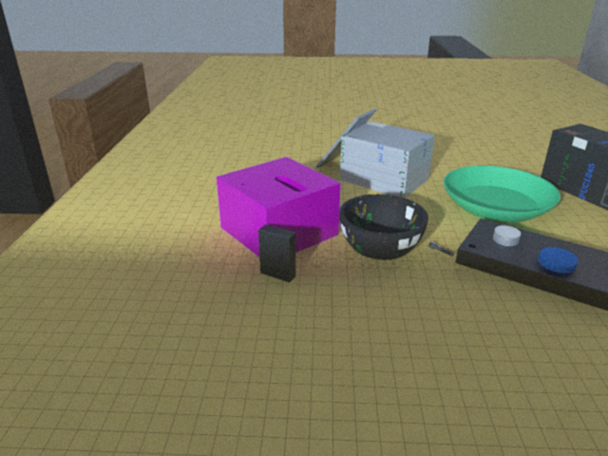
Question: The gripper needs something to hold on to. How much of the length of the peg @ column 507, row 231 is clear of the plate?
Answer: 1.0 centimetres.

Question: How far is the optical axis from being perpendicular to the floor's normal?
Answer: 30 degrees.

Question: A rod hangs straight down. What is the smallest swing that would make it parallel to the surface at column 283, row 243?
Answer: 0 degrees.

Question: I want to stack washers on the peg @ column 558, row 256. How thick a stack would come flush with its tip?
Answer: 0.7 centimetres.

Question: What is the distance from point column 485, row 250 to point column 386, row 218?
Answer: 12.0 centimetres.

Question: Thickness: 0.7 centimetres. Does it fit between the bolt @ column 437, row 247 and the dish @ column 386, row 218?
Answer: Yes.

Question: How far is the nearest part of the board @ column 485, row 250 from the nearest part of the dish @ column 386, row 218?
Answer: 3.7 centimetres.

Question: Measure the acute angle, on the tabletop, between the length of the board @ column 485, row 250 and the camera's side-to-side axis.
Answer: 33 degrees.

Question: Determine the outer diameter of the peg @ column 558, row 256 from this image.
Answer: 3.5 centimetres.

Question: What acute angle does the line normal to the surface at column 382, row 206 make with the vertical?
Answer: 77 degrees.

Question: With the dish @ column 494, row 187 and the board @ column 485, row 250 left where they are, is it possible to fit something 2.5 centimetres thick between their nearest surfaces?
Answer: No.

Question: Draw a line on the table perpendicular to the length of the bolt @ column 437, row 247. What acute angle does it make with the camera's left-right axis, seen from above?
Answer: 44 degrees.

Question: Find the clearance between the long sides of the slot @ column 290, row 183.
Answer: 1.6 centimetres.

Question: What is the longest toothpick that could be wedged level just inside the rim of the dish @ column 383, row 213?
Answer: 8.6 centimetres.

